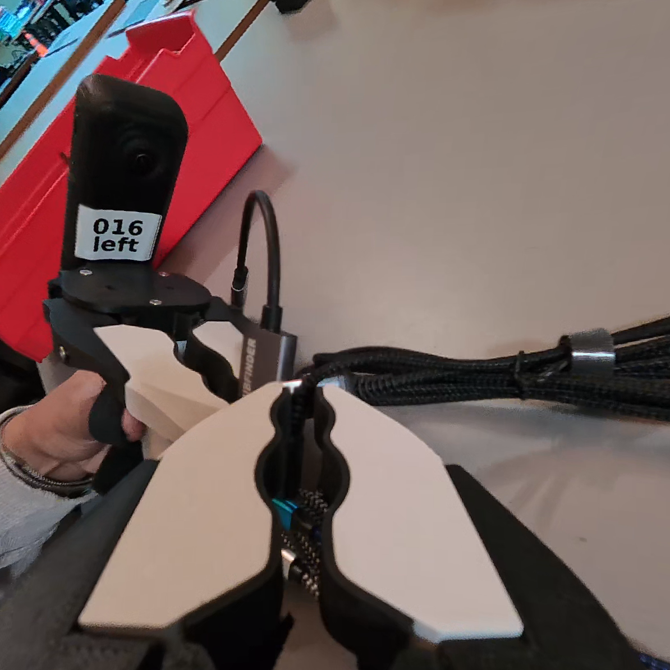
I want to know how far the spot at <576, 620> is from the spot at <502, 244>. I need it in centimetres. Answer: 19.4 centimeters
what is distance of the spot at <619, 39> to the camera
I need it in centimetres. Answer: 27.2 centimeters
From this vantage point, how far off is the spot at <4, 95>? I need it in centimetres. Answer: 289.5 centimeters
Taking depth into account, what's the distance between the spot at <4, 95> and the spot at <477, 502>? I need it in centimetres. Answer: 375.1 centimeters
What distance is the spot at <576, 620> from the camera at? I need it in centimetres. Answer: 6.2 centimeters
What's the depth of the spot at <252, 19> in this frame? I need it in centimetres. Answer: 66.7 centimeters
Checking: how far is the spot at <0, 212> from my camera right now? I need it in centimetres. Answer: 49.3 centimeters
